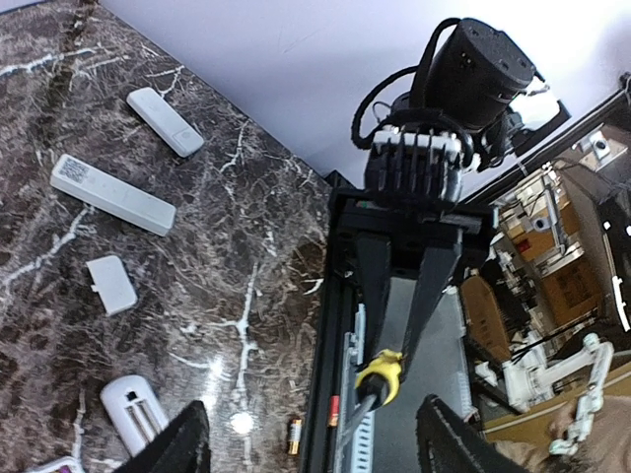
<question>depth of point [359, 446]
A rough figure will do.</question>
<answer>39 cm from the camera.</answer>
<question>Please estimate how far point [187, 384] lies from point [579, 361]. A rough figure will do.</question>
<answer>About 107 cm, straight-line.</answer>
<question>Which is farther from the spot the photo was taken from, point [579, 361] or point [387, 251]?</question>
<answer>Point [579, 361], I'd say.</answer>
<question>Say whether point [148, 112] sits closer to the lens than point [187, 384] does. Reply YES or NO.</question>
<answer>NO.</answer>
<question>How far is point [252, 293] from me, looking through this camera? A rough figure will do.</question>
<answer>I'd estimate 42 cm.</answer>
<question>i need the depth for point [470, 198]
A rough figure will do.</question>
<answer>It's roughly 77 cm from the lens.</answer>
